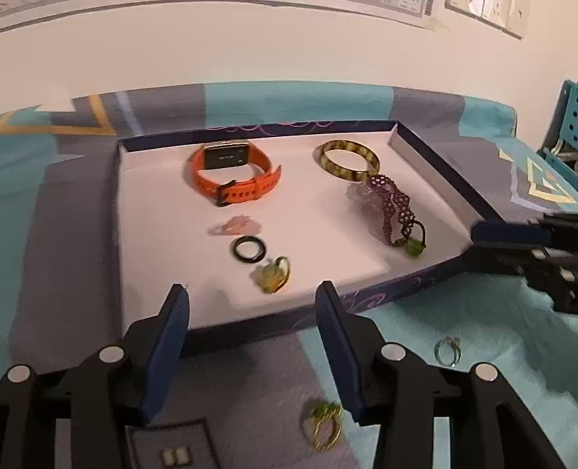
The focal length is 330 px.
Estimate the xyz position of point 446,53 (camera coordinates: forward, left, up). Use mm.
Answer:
(407, -253, 269)

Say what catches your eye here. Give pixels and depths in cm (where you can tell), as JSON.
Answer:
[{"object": "tray", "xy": [163, 237], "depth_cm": 21.3}, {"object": "green-stone ring", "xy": [322, 425]}]

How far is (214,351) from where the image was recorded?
0.166 metres

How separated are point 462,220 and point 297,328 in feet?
0.667

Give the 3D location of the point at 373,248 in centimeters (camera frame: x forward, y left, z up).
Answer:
(24.0, -6.3, -1.1)

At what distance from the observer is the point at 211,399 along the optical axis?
14.7 centimetres

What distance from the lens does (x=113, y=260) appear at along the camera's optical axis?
166 mm

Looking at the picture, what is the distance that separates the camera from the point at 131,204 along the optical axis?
9.04 inches

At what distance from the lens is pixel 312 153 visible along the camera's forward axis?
1.047 ft

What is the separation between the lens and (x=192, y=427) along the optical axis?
135 mm

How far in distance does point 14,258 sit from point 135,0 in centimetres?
25.8

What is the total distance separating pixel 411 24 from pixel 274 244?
0.364 metres

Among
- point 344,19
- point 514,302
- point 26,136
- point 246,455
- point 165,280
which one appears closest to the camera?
point 246,455

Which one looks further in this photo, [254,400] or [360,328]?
[254,400]

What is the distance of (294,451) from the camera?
13.5cm

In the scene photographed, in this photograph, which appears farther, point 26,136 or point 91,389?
point 26,136

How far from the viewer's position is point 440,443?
141mm

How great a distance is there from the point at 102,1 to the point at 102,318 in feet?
0.939
